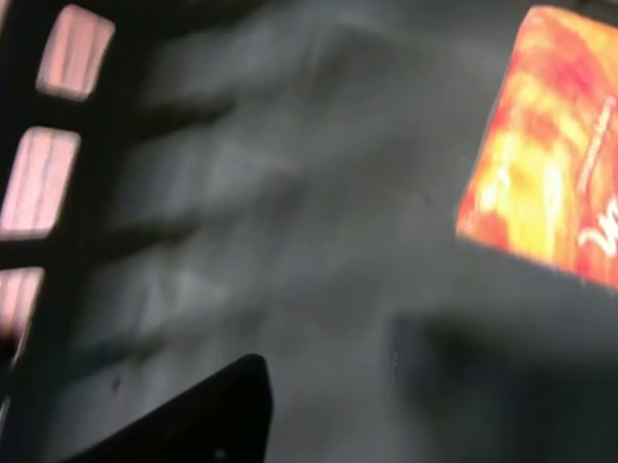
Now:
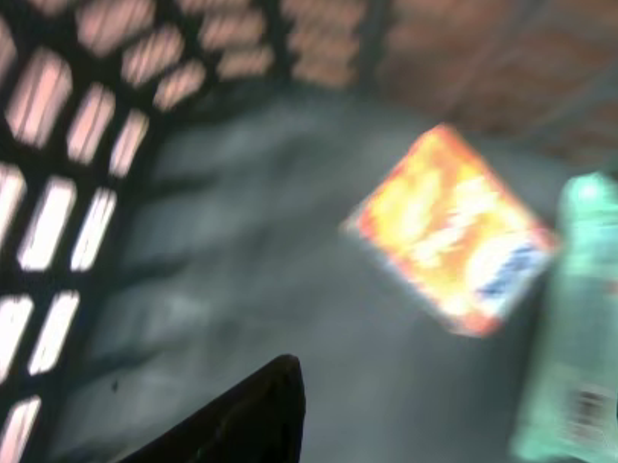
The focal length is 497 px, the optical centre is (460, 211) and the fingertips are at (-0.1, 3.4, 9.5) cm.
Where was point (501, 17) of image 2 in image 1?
out of view
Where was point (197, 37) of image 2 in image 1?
out of view
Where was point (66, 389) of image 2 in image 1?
[50, 385]
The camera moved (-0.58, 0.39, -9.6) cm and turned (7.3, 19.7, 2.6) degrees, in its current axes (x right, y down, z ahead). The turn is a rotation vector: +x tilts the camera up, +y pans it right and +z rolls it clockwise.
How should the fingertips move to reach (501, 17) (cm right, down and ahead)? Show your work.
Match in image 1: out of view, so can't triangulate
Depth by eye ≈ 13.7 cm
Right of the camera = (x − centre x) × depth ÷ focal length = (501 − 460) × 13.7 ÷ 497 = 1.1 cm
Down from the camera = (y − centre y) × depth ÷ focal length = (17 − 211) × 13.7 ÷ 497 = -5.3 cm
Offset = (right, down, depth) − fingertips = (1.1, -5.3, 13.7) − (-0.1, 3.4, 9.5) = (1.2, -8.7, 4.2) cm
If I closed now, would that point be between the fingertips? no
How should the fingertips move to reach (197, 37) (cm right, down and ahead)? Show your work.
Match in image 1: out of view, so can't triangulate
Depth by eye ≈ 16.3 cm
Right of the camera = (x − centre x) × depth ÷ focal length = (197 − 460) × 16.3 ÷ 497 = -8.6 cm
Down from the camera = (y − centre y) × depth ÷ focal length = (37 − 211) × 16.3 ÷ 497 = -5.7 cm
Offset = (right, down, depth) − fingertips = (-8.6, -5.7, 16.3) − (-0.1, 3.4, 9.5) = (-8.5, -9.1, 6.8) cm
If I closed now, would that point be between the fingertips? no
